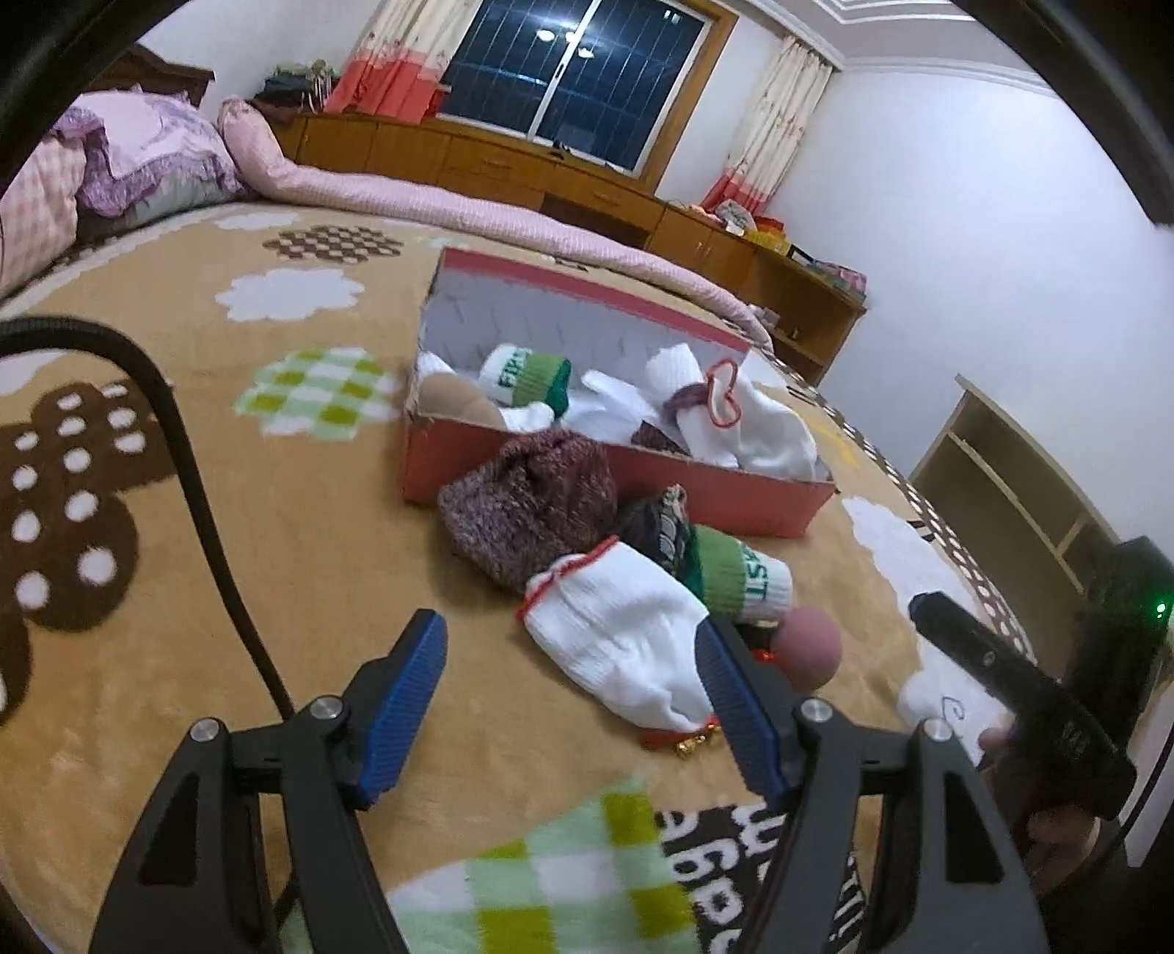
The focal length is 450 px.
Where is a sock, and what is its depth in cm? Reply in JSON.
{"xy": [515, 376], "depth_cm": 27.9}
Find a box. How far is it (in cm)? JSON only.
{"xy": [483, 303], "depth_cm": 29.7}
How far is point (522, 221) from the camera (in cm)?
95.9
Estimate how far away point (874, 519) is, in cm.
40.3
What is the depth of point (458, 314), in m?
0.30
